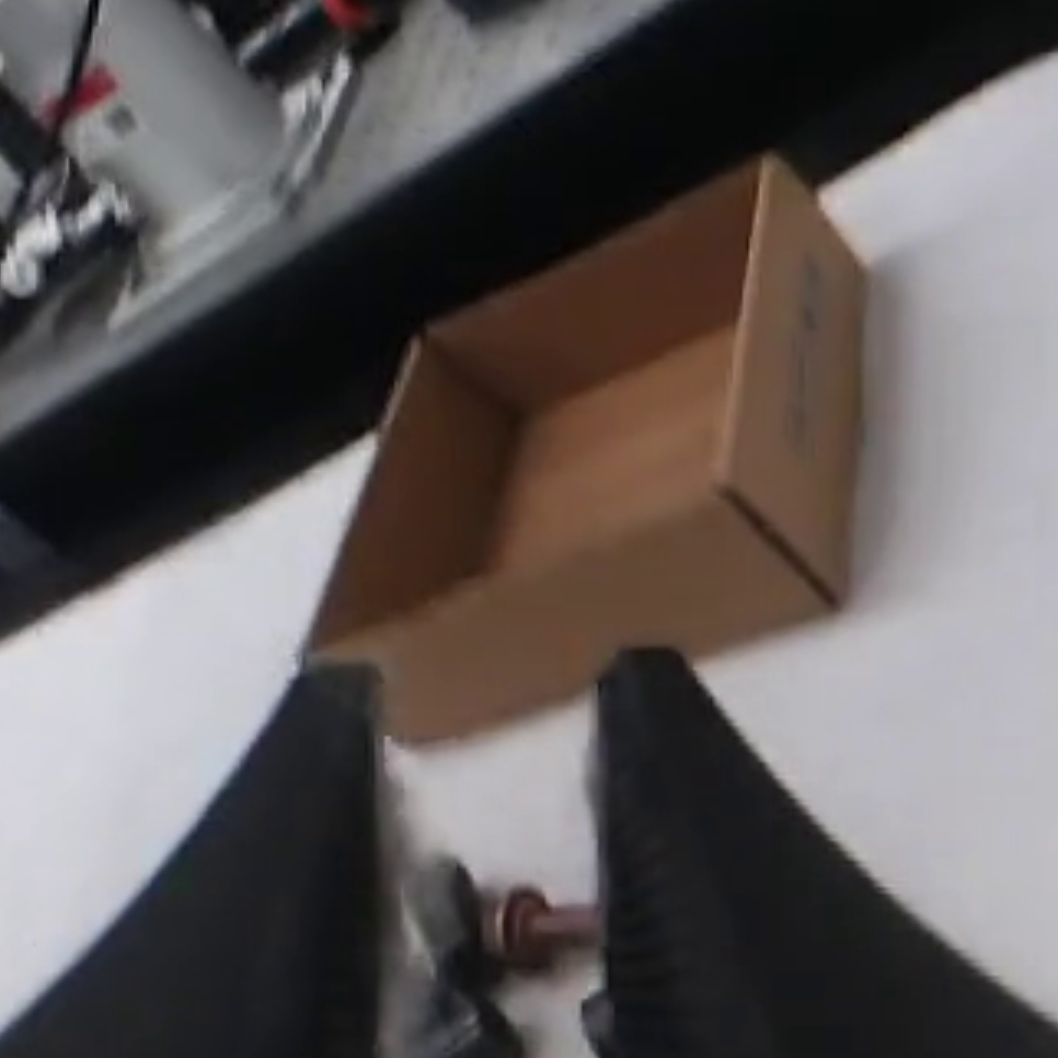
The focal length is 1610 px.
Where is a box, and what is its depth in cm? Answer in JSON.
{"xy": [612, 468], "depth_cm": 51.1}
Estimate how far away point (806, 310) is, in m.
0.440
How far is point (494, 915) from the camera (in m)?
0.373
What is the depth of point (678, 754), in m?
0.107
